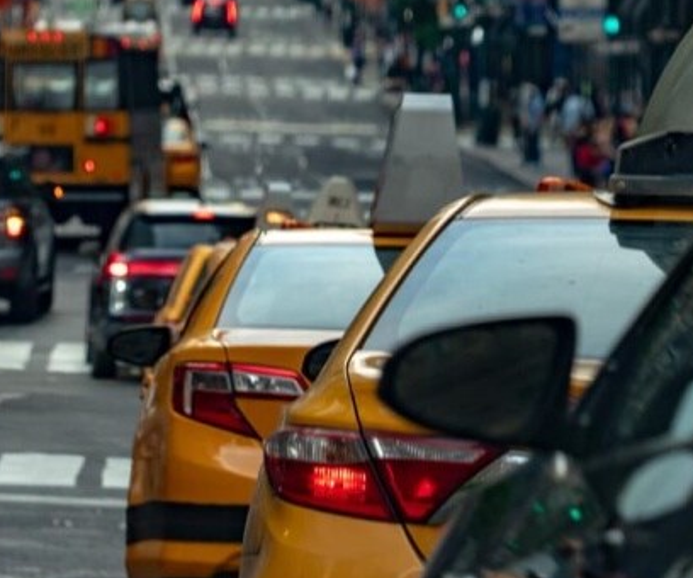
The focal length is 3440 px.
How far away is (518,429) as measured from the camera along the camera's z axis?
4.46 m

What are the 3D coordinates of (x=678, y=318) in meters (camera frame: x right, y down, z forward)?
(0.43, 0.04, 4.50)

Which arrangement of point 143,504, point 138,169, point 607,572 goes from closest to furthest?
point 607,572 < point 143,504 < point 138,169

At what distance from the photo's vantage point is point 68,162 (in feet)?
171

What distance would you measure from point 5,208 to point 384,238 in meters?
27.1

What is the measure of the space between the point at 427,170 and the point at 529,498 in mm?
9118

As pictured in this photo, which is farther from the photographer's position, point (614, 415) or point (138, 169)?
point (138, 169)

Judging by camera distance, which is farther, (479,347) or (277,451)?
(277,451)

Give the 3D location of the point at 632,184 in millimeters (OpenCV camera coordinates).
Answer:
(706, -258, 8489)

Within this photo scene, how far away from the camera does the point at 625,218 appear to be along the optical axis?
7.95 metres

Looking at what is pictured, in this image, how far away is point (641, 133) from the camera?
11.8 m

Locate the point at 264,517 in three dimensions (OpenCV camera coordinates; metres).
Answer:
(-0.18, 0.50, 7.49)

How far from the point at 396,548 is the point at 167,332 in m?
6.07

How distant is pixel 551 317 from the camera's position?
450 centimetres

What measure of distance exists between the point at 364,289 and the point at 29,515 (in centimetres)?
668

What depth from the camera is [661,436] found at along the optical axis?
4158mm

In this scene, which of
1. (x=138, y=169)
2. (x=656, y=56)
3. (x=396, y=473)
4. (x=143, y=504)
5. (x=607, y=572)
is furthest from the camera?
(x=656, y=56)

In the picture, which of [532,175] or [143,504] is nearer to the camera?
[143,504]

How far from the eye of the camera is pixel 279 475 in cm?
744

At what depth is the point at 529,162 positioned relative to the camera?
2941 inches

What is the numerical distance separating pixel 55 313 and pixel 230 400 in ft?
101

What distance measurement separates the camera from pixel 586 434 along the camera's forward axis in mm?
4502

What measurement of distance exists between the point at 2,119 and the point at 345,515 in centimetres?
4557
